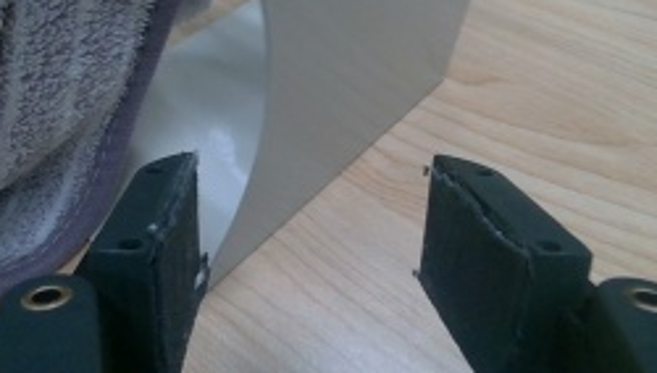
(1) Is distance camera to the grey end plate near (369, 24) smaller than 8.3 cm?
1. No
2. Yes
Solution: 1.
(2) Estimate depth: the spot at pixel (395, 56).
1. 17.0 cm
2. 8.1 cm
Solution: 1.
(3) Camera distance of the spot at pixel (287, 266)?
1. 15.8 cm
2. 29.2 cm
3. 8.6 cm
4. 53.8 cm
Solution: 1.
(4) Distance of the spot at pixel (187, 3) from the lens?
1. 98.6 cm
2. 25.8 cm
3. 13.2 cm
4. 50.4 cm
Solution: 3.
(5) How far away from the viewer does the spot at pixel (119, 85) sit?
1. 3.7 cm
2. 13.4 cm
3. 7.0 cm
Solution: 2.
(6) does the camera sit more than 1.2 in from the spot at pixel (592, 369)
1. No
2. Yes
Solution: 2.
